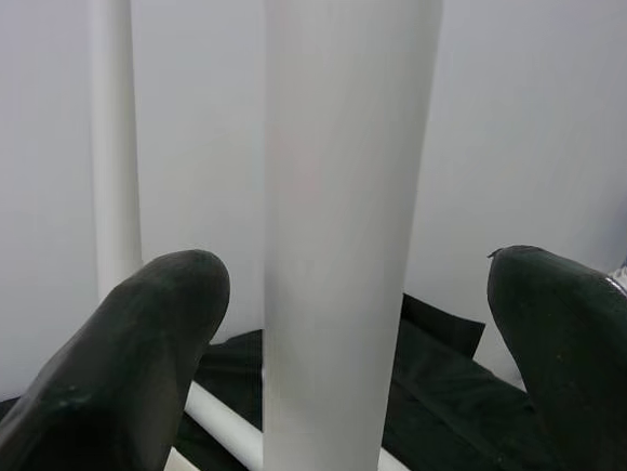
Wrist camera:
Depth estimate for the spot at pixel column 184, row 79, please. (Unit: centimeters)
45.0 cm
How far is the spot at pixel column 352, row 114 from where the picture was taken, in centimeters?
8.4 cm
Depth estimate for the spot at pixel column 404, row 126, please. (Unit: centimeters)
8.8 cm
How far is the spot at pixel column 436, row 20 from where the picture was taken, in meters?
0.086 m
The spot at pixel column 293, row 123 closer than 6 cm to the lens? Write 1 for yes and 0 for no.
0
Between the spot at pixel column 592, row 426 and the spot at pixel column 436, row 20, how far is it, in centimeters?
7.7 cm
